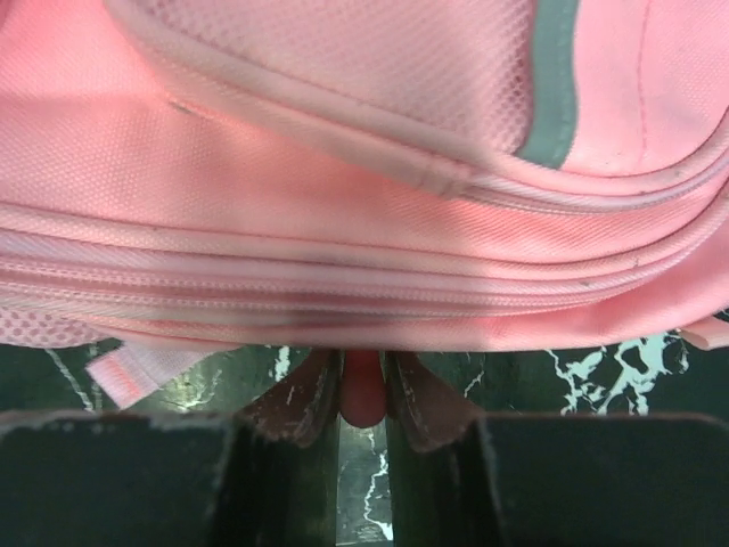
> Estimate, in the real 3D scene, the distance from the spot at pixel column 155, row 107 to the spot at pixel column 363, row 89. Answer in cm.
4.2
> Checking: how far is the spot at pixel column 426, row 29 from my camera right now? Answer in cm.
8.7
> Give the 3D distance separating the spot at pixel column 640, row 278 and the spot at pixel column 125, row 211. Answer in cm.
12.3
